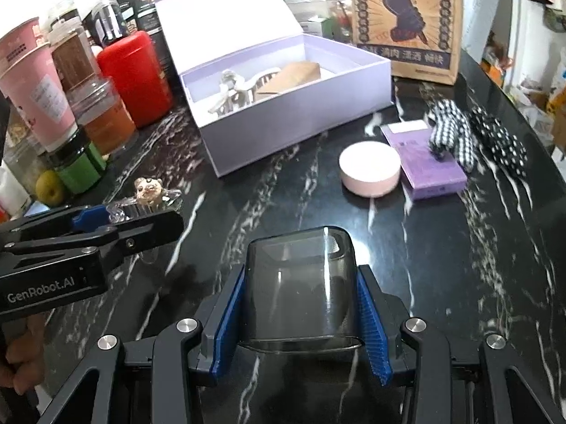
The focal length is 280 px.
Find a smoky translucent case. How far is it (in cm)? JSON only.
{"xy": [303, 291], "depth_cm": 9.3}
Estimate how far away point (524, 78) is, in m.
1.407
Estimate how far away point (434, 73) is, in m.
0.337
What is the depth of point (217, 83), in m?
0.414
